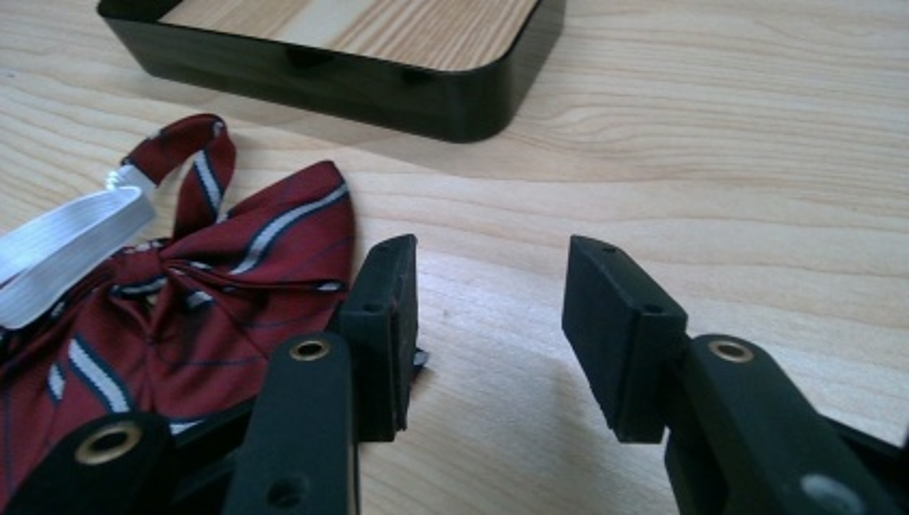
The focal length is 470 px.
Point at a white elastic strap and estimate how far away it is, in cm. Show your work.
Position in the image: (52, 252)
Endpoints: (44, 215), (90, 270)
Span in the image = sqrt((90 - 44)^2 + (270 - 215)^2) = 72 px
True span: about 2.1 cm
Distance = focal length * true span / span in the image = 470 * 2.1 / 72 = 13.7 cm
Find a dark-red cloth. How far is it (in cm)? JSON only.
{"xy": [155, 337], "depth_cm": 13.3}
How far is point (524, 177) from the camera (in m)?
0.161
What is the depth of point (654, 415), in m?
0.075
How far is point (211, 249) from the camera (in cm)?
14.0
